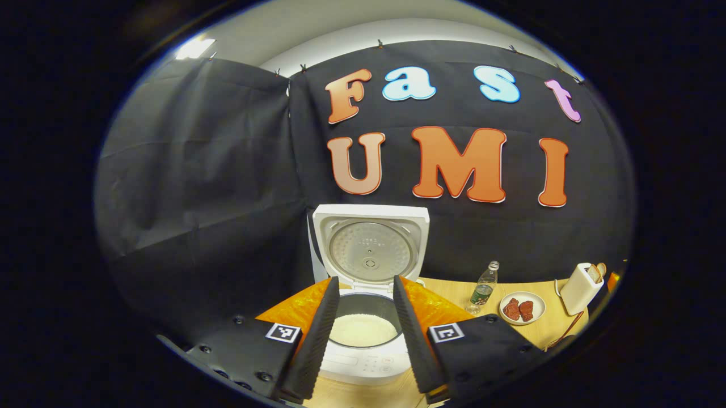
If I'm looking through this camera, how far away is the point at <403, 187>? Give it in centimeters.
Maybe 71.3 cm.

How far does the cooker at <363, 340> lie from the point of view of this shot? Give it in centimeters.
The cooker at <363, 340> sits about 33.6 cm away.

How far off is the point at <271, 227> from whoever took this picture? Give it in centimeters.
Around 81.0 cm.

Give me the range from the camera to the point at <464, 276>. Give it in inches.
24.8 in, roughly.

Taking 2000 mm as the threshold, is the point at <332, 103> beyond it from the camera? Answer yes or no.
No

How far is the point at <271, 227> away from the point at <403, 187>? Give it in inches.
The distance is about 25.7 in.

